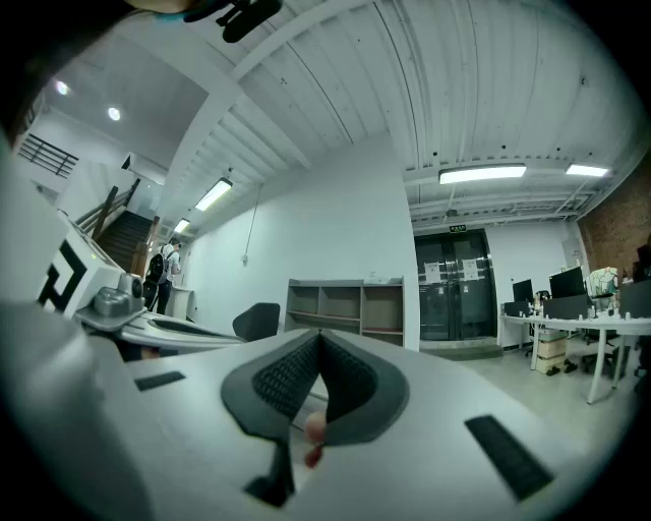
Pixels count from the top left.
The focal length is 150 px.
I'm trying to tell which is farther from the camera, pixel x=401, y=324 or pixel x=313, y=224.
Pixel x=313, y=224.
I'm wondering how far pixel x=401, y=324 is from pixel x=330, y=172. Round it.
1.6 m.
Quick one: depth of pixel x=223, y=329? Round it.
1.9 m.
How far is it from pixel x=223, y=329 over to pixel x=437, y=262? Round it.
4.3 m.
Estimate the real-world distance between pixel x=313, y=224 and pixel x=448, y=294. Round it.
3.3 m.
